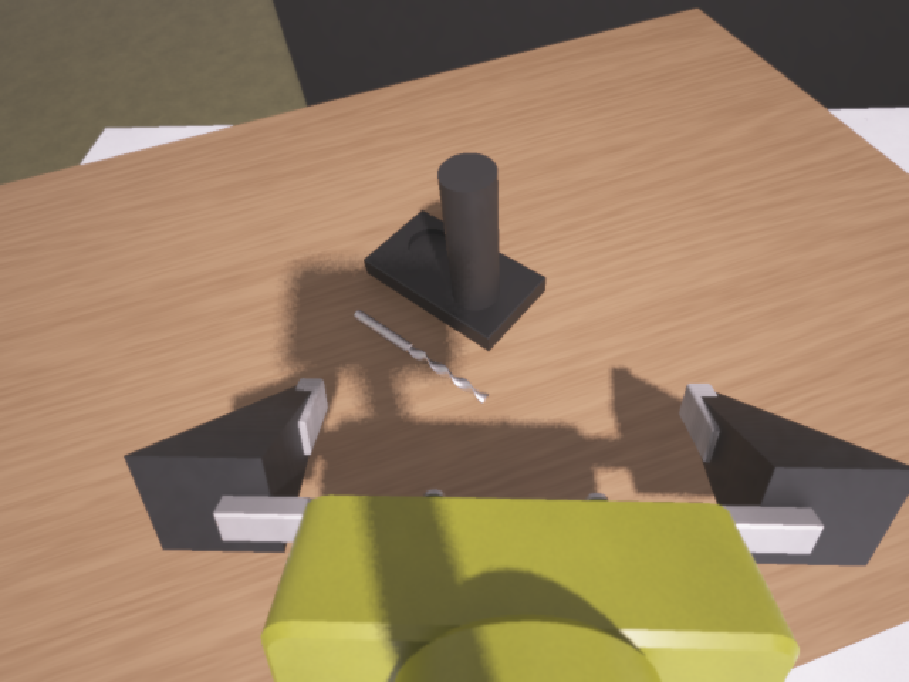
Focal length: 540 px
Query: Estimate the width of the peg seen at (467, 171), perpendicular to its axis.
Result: About 2 cm
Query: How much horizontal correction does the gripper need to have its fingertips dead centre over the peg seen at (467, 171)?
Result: About 7 cm
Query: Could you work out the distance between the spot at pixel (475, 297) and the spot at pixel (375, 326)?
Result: About 5 cm
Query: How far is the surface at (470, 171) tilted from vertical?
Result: About 90 degrees
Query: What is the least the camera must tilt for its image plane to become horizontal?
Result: About 34 degrees
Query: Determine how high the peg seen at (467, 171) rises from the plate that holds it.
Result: About 6 cm
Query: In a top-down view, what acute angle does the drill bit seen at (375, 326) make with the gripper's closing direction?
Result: About 37 degrees
